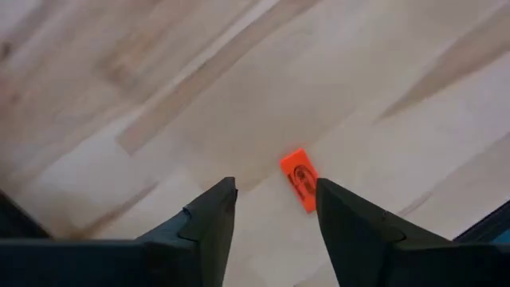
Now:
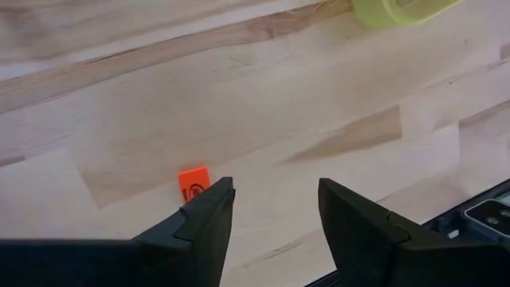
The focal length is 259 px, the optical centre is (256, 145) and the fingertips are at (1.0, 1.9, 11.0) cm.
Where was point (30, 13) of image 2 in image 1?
[124, 69]
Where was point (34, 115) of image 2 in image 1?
[152, 148]
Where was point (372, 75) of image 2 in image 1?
out of view
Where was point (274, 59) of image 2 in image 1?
[332, 16]
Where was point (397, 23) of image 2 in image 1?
out of view
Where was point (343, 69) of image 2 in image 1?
out of view
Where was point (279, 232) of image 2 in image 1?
[399, 192]
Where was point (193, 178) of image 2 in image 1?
[294, 162]
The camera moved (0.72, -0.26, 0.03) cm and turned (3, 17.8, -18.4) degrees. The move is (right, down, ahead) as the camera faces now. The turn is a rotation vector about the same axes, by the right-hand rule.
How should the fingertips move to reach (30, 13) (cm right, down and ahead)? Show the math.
In image 1: (124, 69)
Lens distortion: small, but the shift is too small to rely on once the turn is undone
Depth ≈ 12.5 cm
Right of the camera ≈ -11.0 cm
Down from the camera ≈ -6.5 cm
From the fingertips = (right, down, depth) − fingertips = (-11.0, -6.5, 12.5) − (1.0, 1.9, 11.0) = (-12.0, -8.4, 1.5) cm
Between the fingers? no
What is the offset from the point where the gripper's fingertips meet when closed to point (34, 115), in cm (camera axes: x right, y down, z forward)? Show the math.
In image 1: (152, 148)
Lens distortion: small, but the shift is too small to rely on once the turn is undone
Depth ≈ 13.5 cm
Right of the camera ≈ -11.8 cm
Down from the camera ≈ -1.6 cm
From the fingertips = (right, down, depth) − fingertips = (-11.8, -1.6, 13.5) − (1.0, 1.9, 11.0) = (-12.8, -3.5, 2.5) cm
Between the fingers? no
